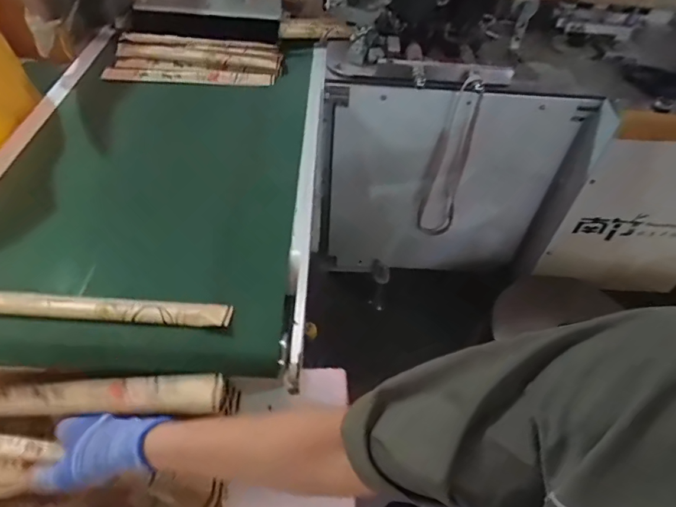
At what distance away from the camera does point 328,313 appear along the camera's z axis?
1.176 metres

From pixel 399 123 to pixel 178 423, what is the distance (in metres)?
0.666

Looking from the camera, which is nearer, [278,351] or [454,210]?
[278,351]

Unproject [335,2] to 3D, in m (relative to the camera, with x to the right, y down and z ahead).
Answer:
(-0.005, -0.581, 1.052)

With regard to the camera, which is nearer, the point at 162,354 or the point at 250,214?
the point at 162,354

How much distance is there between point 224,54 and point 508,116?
0.536 metres

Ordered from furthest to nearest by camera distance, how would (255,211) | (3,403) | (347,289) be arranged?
(347,289), (255,211), (3,403)

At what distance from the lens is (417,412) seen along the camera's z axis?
0.312 meters

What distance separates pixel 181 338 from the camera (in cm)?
44.8

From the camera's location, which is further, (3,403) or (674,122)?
(674,122)

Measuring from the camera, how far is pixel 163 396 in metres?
0.439

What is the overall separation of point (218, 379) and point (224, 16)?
2.338ft

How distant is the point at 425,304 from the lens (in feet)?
3.870

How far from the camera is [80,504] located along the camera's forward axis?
1.455ft

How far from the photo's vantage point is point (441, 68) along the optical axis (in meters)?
0.789

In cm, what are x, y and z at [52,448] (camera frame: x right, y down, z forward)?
(-27.6, 18.8, 44.1)

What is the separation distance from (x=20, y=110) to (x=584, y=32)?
3.611 feet

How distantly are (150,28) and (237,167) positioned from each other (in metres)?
0.406

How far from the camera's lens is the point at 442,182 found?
981 mm

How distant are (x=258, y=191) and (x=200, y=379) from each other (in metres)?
0.323

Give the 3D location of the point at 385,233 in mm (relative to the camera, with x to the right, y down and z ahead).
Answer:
(114, -49, 1088)

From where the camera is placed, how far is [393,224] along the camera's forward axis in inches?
42.00

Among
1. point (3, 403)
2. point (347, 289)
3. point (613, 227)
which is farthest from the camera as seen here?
point (347, 289)
